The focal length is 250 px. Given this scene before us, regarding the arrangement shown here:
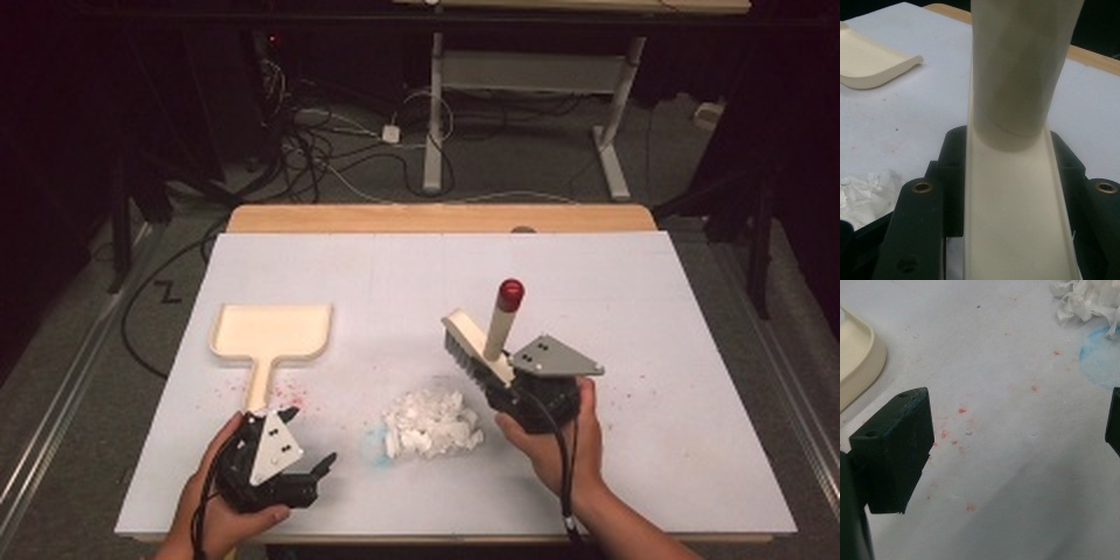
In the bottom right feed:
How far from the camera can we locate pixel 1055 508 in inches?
4.48

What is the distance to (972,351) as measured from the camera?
18.2 cm

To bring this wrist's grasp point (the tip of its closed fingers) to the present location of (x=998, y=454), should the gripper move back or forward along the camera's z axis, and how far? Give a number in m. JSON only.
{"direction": "forward", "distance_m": 0.030}

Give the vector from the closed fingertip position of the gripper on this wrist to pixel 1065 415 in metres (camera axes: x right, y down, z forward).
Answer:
(0.030, 0.002, 0.027)

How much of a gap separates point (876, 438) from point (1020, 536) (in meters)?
0.078

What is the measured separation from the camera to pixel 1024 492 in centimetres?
12.2

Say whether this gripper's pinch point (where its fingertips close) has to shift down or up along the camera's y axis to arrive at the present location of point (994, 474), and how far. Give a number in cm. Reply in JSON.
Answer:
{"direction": "down", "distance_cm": 3.3}

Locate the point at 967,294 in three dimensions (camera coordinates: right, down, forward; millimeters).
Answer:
(-10, -107, 218)

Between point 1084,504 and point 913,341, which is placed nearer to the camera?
point 1084,504

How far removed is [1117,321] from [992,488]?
0.126 metres

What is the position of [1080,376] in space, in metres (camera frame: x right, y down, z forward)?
(0.059, -0.026, 0.142)

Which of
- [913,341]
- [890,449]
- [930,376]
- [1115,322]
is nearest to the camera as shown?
[890,449]

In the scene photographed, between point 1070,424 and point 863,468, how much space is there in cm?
9.8

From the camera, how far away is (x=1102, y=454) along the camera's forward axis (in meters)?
0.118

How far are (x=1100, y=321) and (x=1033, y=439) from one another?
0.303 ft

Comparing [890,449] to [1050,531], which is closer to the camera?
[890,449]

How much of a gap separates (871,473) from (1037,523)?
0.246 ft

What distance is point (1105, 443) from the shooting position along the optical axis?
0.120 metres

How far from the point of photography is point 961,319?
20.4cm

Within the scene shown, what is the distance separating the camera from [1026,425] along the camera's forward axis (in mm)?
139

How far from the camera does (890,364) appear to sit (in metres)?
0.204

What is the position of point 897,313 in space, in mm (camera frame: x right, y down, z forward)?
(-74, -97, 238)

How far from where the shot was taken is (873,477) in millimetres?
79

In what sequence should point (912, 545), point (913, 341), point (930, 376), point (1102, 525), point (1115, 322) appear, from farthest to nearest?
point (913, 341) > point (930, 376) > point (1115, 322) > point (912, 545) > point (1102, 525)

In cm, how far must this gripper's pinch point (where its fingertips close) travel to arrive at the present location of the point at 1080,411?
4.6

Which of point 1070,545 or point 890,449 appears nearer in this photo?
point 890,449

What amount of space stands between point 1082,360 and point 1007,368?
0.047 meters
